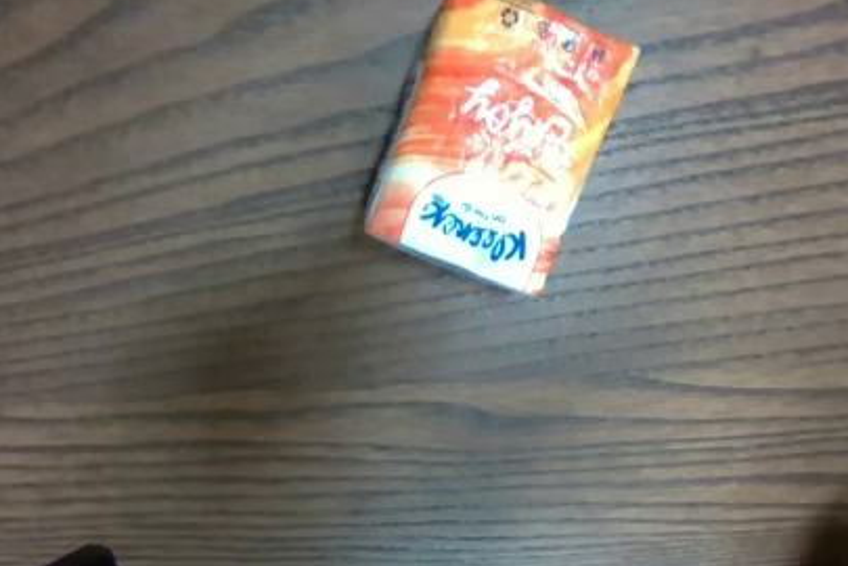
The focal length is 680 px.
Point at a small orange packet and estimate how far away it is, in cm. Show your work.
Pixel: (522, 74)
Opposite edges: (446, 262), (549, 7)
Size in the image = sqrt((549 - 446)^2 + (262 - 7)^2) = 275 px
True size: about 7.1 cm
Depth = focal length * true size / size in the image = 680 * 7.1 / 275 = 17.6 cm
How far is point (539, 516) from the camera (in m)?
0.23
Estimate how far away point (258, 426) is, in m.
0.22
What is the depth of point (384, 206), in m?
0.18
